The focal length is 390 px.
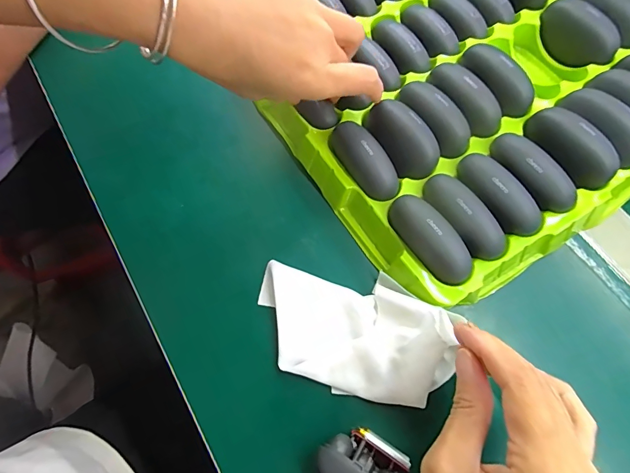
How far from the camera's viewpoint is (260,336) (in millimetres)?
271

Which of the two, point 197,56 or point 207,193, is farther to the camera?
point 207,193

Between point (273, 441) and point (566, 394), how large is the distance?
175 millimetres

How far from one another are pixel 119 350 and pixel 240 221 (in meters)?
0.631

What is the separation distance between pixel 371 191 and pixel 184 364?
0.177m

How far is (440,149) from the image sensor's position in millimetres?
287

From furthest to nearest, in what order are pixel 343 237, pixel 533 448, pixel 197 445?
pixel 197 445
pixel 343 237
pixel 533 448

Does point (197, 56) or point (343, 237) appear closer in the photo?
point (197, 56)

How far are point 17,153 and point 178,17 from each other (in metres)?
0.480

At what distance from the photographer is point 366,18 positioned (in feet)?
1.103

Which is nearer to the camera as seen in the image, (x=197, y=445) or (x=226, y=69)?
(x=226, y=69)

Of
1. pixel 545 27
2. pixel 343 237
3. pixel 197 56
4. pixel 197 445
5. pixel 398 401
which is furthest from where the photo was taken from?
pixel 197 445

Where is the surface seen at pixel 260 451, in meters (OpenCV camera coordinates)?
(-0.035, 0.137, 0.248)

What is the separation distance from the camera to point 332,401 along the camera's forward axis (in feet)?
0.837

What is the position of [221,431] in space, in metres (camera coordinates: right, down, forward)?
(-0.060, 0.126, 0.251)

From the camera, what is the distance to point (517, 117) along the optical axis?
29.4cm

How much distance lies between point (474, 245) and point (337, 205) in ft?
0.335

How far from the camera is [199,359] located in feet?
0.874

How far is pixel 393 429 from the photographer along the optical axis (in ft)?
0.791

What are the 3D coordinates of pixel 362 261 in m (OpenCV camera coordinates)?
(0.035, 0.018, 0.288)

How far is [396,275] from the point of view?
0.272 metres

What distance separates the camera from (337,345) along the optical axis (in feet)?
0.852

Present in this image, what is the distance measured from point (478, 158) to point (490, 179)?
20mm
